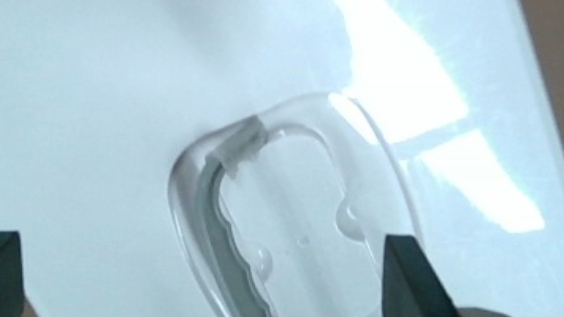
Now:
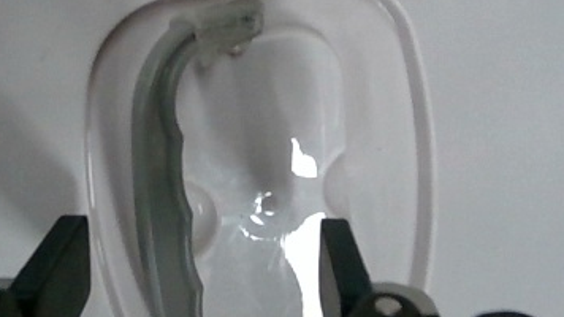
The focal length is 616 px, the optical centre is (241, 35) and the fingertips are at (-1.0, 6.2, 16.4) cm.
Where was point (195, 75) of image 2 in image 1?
[231, 180]
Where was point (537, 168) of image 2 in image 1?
[487, 168]
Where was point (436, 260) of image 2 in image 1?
[428, 240]
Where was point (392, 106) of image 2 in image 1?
[370, 159]
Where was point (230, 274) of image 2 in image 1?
[290, 288]
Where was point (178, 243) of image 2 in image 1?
[243, 283]
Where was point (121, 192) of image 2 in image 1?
[209, 259]
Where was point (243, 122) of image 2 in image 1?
[271, 198]
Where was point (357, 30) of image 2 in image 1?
[332, 119]
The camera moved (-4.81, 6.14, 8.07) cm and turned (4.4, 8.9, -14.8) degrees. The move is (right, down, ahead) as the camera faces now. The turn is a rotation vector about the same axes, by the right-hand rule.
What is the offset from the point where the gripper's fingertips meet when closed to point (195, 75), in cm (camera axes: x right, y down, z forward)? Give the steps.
Same point in image 1: (231, 180)
Lens distortion: small
Without the rotation = (231, 180) rotated by (-4.4, -8.9, 14.8) degrees = (89, 214)
Shift in y = 214 − 75 = 139 px
Pixels from centre = 214 − 35 = 179 px
Depth = (focal length × move down − pixels from centre × move ahead) / shift = (616 × 6.14 − 179 × 8.07) / 139 = (3782.24 − 1444.53) / 139 = 2337.71 / 139 = 16.8 cm
Right of the camera = (x − centre x) × depth / focal length = (195 − 241) × 16.8 / 616 = -1.3 cm
Down from the camera = (y − centre y) × depth / focal length = (75 − 35) × 16.8 / 616 = 1.1 cm
Offset = (right, down, depth) − fingertips = (-1.3, 1.1, 16.8) − (-1.0, 6.2, 16.4) = (-0.3, -5.1, 0.4) cm
Would closing now pinch that exact spot? no
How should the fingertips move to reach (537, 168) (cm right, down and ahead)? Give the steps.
Same point in image 1: (487, 168)
Lens distortion: small
Without the rotation = (487, 168) rotated by (-4.4, -8.9, 14.8) degrees = (341, 257)
Shift in x = 341 − 537 = -196 px
Pixels from centre = 341 − 241 = 100 px
Depth = (focal length × move right − pixels from centre × move ahead) / shift = (616 × (-4.81) − 100 × 8.07) / (-196) = (-2962.96 − 807) / (-196) = -3769.96 / (-196) = 19.2 cm
Right of the camera = (x − centre x) × depth / focal length = (537 − 241) × 19.2 / 616 = 9.2 cm
Down from the camera = (y − centre y) × depth / focal length = (168 − 35) × 19.2 / 616 = 4.1 cm
Offset = (right, down, depth) − fingertips = (9.2, 4.1, 19.2) − (-1.0, 6.2, 16.4) = (10.2, -2.1, 2.8) cm
Would closing now pinch that exact spot? no
